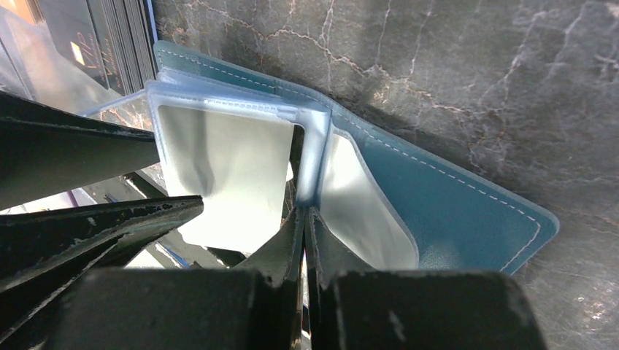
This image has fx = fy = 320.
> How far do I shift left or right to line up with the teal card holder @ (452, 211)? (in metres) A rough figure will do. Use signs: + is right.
0.05
